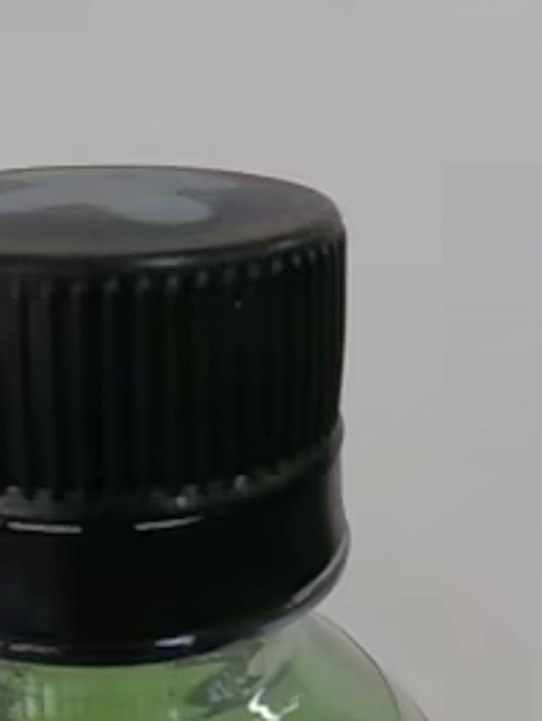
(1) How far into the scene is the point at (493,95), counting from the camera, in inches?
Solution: 12.8 in
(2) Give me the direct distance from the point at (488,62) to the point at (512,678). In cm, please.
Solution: 20.4 cm
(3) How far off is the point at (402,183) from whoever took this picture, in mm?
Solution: 316 mm
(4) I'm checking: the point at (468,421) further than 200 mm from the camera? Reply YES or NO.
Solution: YES
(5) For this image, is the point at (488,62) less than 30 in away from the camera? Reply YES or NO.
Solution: YES
